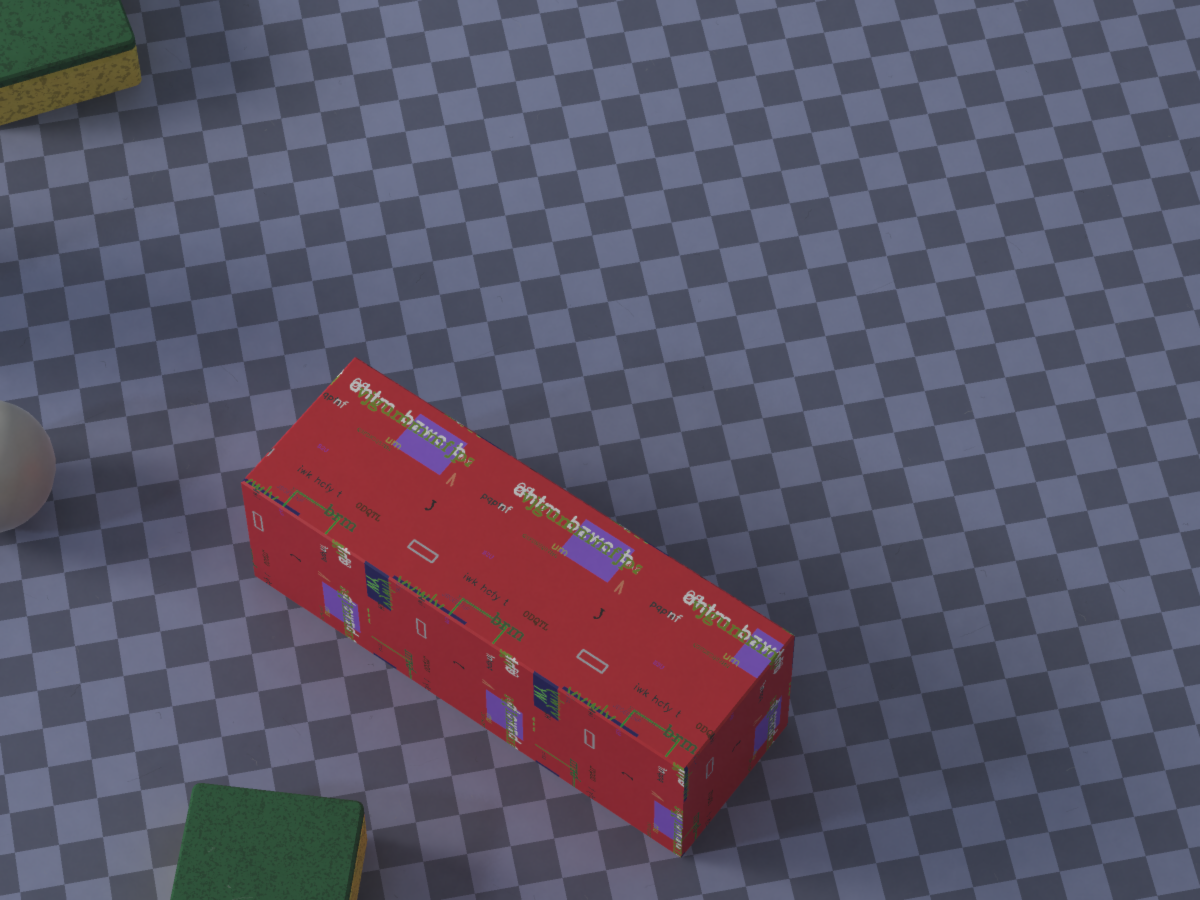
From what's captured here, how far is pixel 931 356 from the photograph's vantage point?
1.518 m

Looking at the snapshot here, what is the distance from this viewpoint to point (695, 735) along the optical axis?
4.459 feet

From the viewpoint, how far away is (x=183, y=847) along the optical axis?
54.39 inches

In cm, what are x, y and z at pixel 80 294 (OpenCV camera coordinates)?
(-19.7, -5.9, 153.3)

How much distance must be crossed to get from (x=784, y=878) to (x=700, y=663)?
88 millimetres

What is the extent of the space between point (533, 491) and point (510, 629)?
2.18 inches

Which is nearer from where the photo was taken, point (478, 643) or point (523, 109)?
point (478, 643)

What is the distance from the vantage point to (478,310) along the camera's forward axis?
1.529 meters

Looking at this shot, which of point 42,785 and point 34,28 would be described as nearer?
point 42,785

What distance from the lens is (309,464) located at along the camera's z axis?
4.641 ft

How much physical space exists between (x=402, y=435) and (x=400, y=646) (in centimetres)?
7.5

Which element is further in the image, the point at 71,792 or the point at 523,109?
the point at 523,109

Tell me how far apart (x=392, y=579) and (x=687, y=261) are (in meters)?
0.216

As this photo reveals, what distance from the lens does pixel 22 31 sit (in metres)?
1.560

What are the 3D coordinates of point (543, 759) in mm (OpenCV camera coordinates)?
(-20, 109, 1423)

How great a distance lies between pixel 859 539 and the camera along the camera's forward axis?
1.477m

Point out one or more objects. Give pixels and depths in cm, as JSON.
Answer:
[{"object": "box", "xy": [519, 605], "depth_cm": 138.5}]

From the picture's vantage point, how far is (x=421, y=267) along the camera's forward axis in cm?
153.9
